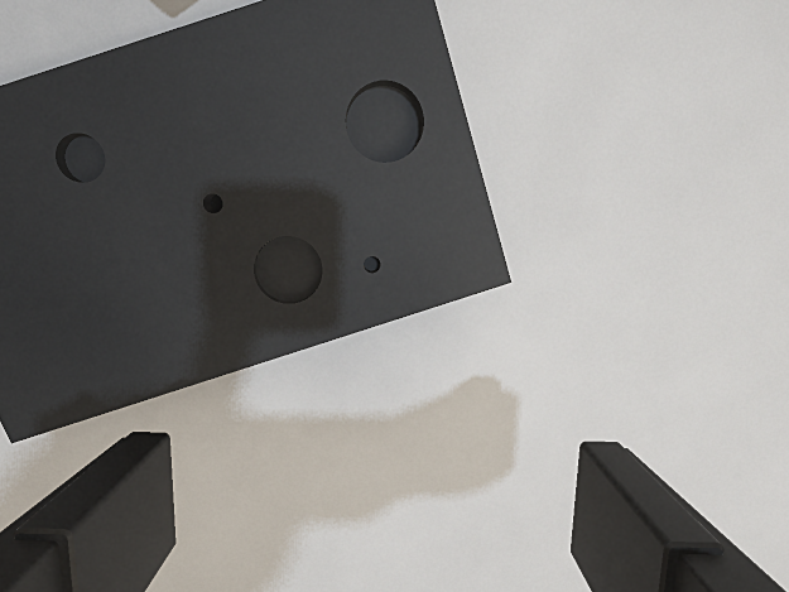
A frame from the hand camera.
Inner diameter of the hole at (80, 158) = 0.5in
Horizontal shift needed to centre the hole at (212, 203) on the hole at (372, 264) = 1.9in
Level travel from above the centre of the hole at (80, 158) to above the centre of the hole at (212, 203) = 1.5in
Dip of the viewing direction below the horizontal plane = 80°
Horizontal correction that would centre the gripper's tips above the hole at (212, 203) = 2.9in
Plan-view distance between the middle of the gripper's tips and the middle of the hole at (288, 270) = 1.8in
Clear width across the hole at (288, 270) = 0.8in
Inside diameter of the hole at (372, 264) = 0.2in
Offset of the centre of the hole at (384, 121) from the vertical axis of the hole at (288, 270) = 2.0in
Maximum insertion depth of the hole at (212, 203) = 0.3in
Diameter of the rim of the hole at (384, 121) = 0.9in
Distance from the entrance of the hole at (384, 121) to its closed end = 0.3in
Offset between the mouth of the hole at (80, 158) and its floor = 0.2in
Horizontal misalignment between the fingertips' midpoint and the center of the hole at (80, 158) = 4.2in
